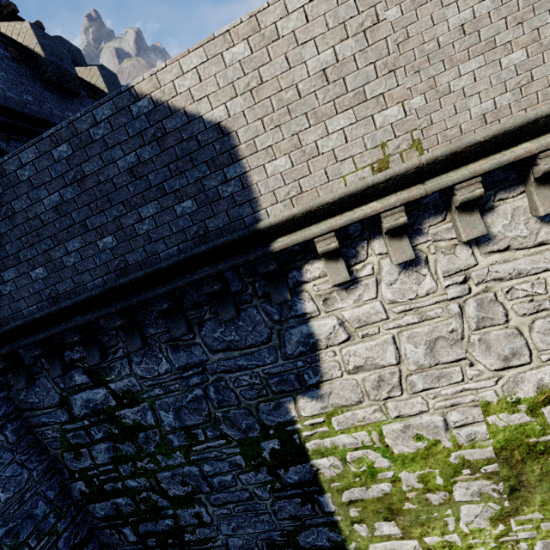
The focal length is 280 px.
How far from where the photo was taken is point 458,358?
4582mm

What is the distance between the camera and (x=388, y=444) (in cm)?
513

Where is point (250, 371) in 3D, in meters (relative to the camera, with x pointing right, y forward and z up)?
(-0.46, 5.20, -1.83)

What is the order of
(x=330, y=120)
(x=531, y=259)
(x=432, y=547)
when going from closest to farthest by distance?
(x=330, y=120) < (x=531, y=259) < (x=432, y=547)

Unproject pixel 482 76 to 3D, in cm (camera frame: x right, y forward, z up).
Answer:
(247, 328, 236)

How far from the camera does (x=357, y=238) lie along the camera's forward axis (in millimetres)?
4379

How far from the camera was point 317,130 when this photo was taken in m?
3.66

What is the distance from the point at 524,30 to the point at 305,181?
2.92 metres

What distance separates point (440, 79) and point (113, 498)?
1010 centimetres

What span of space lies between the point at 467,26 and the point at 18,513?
11159mm

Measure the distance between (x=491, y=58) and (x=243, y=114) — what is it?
3029 mm

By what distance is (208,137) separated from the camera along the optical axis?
12.7 feet

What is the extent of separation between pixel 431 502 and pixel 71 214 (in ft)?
27.2

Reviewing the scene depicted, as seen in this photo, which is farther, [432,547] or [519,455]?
[432,547]

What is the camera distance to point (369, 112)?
3.53m

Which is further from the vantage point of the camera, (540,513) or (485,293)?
(540,513)

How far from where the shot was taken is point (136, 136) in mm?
4020

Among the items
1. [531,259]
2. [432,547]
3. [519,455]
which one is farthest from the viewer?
[432,547]

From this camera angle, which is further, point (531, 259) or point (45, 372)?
point (45, 372)

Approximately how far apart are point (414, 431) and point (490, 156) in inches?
182

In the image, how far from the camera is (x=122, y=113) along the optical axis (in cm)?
397

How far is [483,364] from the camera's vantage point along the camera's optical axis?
4547mm

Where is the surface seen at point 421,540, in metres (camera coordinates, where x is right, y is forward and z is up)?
(2.93, 5.51, -5.31)
